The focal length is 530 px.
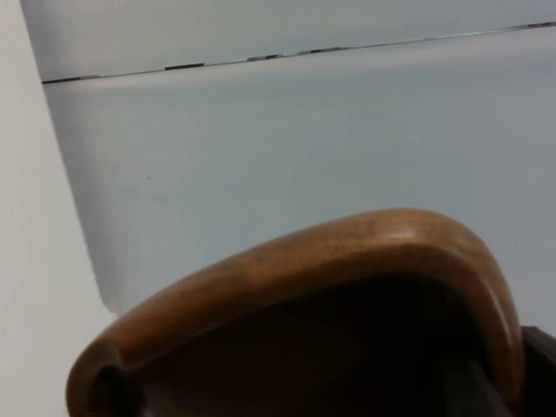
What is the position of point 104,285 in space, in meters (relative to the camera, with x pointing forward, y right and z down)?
(0.653, -0.211, 0.076)

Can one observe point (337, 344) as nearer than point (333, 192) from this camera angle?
Yes

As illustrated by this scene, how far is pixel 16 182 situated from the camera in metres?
0.500

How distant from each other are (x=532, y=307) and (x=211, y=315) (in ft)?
1.863

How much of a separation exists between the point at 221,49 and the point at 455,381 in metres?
0.483

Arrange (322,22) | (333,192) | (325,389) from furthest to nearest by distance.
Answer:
(333,192) > (322,22) > (325,389)

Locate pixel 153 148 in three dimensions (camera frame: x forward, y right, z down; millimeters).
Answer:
(572, -133, -82)

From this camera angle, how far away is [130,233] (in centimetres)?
61.8

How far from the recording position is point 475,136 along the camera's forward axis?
20.62 inches

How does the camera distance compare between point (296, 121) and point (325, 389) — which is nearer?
point (325, 389)

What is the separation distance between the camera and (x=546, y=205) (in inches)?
21.13

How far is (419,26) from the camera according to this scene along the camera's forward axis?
0.490m

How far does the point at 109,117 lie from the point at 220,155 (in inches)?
4.96

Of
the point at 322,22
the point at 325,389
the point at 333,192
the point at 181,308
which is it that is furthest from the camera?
the point at 333,192

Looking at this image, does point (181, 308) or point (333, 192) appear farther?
point (333, 192)

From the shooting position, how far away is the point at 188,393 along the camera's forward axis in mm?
117

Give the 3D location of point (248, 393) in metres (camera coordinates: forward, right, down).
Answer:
(0.121, -0.007, 0.039)

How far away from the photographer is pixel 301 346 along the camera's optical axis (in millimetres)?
115

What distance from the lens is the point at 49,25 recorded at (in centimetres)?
54.5

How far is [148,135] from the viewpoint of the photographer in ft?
1.863

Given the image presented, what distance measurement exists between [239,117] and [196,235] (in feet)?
0.477

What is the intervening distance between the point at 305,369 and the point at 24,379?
463mm
